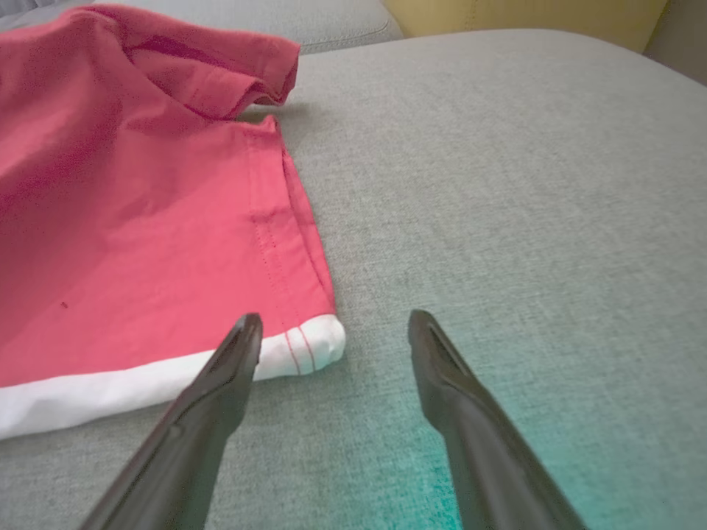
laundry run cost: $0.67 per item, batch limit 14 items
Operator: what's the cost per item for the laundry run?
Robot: The laundry run costs $0.67 per item.
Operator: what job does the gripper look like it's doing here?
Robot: probably handling or folding cloth
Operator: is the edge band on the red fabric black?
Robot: no, it's white
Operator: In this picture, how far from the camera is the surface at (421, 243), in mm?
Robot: 155 mm.
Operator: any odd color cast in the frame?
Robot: yes, teal tint at lower right
